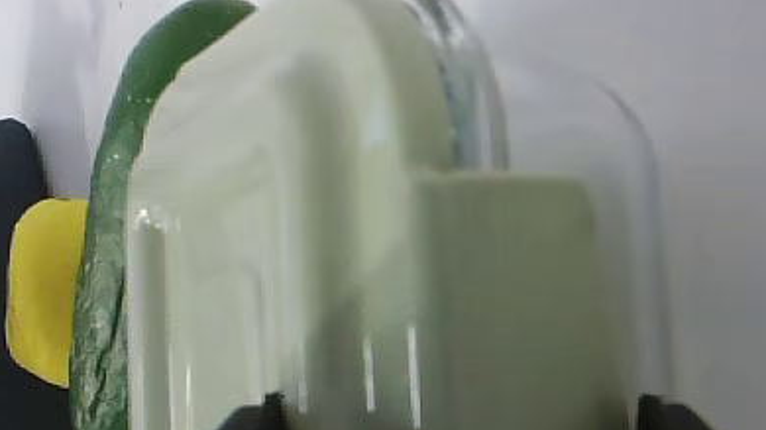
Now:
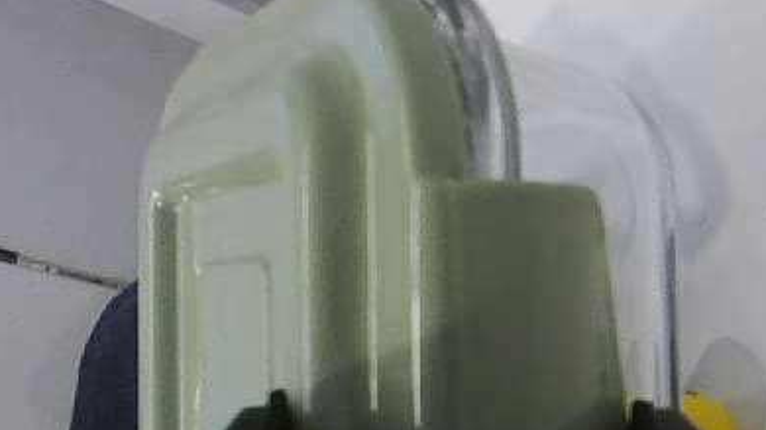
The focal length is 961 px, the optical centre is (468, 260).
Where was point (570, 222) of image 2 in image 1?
moved
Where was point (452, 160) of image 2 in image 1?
moved
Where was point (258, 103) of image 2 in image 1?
moved
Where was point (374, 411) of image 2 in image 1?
moved
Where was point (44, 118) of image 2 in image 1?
out of view
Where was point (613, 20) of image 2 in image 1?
out of view
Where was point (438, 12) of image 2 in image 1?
moved
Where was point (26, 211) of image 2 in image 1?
out of view
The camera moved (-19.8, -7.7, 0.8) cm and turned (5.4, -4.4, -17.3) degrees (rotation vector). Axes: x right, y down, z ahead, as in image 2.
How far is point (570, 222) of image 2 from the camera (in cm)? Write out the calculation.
In image 1: it moved, so can't triangulate
Estimated depth ≈ 10.3 cm
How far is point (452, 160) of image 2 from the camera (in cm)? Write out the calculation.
In image 1: it moved, so can't triangulate
Estimated depth ≈ 10.0 cm
